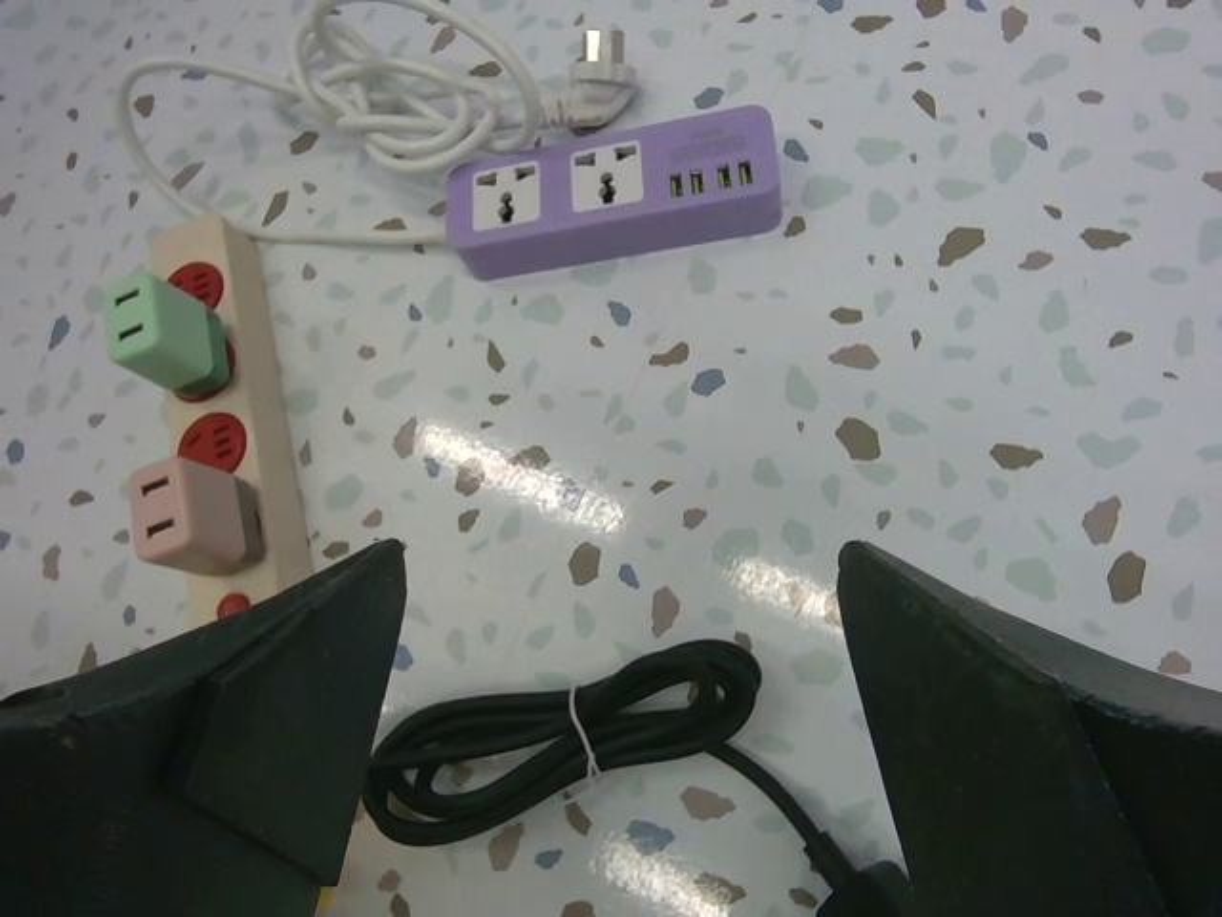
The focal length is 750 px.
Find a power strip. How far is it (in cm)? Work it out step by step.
Location: (694, 180)
Opposite edges: (447, 225), (778, 165)
Size in pixels = √((778 − 447)² + (225 − 165)²) = 336 px
Physical size ≈ 15.6 cm
Depth = focal length × physical size ÷ size in pixels = 750 × 15.6 ÷ 336 = 34.8 cm
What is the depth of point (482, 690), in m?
0.325
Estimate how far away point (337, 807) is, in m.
0.116
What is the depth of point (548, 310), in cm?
37.0
